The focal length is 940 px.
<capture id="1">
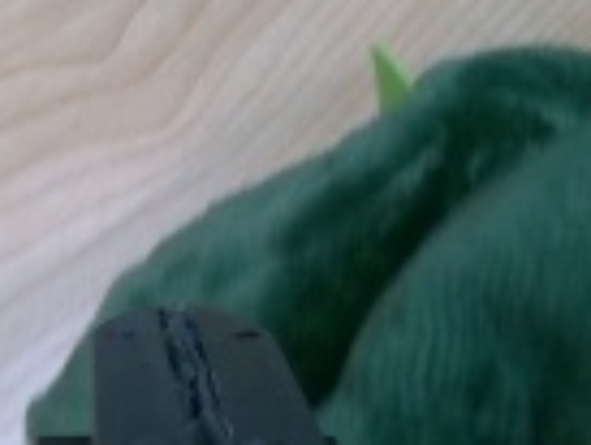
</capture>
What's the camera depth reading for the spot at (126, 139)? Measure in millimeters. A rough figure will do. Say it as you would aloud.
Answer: Two hundred twenty-five millimetres
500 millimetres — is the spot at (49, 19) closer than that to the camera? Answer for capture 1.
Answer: Yes
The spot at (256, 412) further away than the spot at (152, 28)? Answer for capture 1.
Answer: No
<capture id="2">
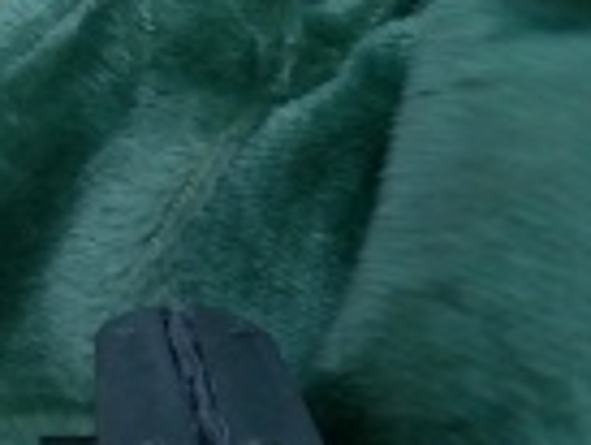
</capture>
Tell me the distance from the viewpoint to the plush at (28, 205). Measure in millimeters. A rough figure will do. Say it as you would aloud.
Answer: One hundred fifteen millimetres
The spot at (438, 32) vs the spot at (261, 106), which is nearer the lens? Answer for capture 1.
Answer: The spot at (261, 106)
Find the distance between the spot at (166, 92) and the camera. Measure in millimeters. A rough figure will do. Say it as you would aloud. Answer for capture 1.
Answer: Two hundred thirty-nine millimetres
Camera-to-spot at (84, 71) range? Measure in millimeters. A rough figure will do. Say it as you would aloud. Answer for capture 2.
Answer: One hundred twenty-seven millimetres
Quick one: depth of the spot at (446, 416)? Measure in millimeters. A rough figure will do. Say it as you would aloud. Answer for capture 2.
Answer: Ninety-five millimetres
